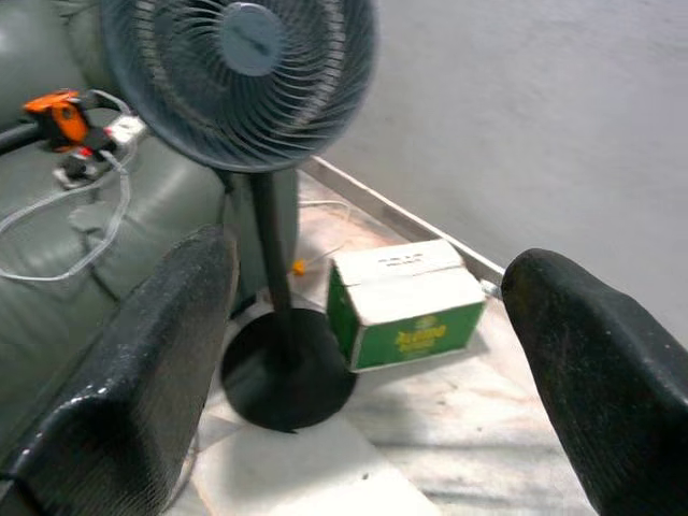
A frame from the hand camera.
hey which is further back, pixel x=127, y=217 or pixel x=6, y=170 Pixel x=6, y=170.
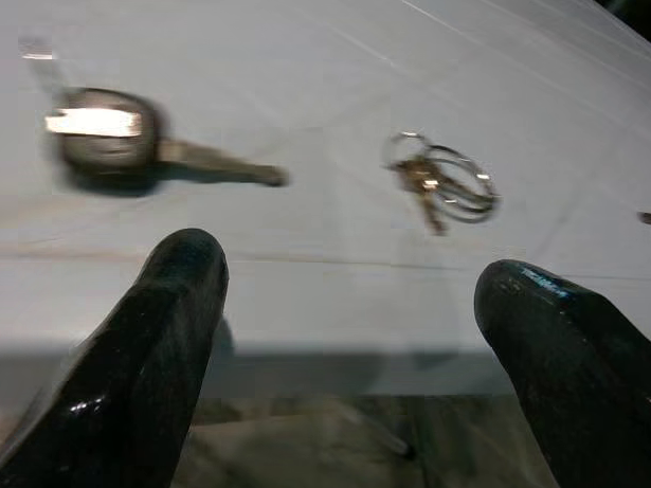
hey which is further back, pixel x=549, y=286 or pixel x=157, y=203 Pixel x=157, y=203.
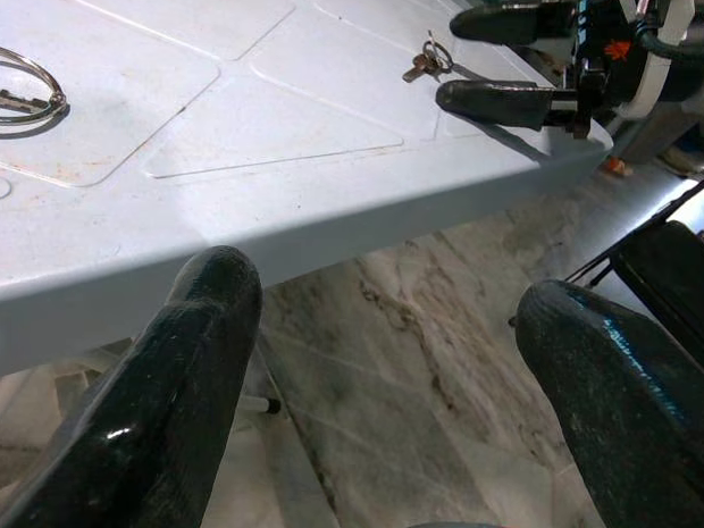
hey which is further back, pixel x=600, y=441 or pixel x=640, y=26 Pixel x=640, y=26.
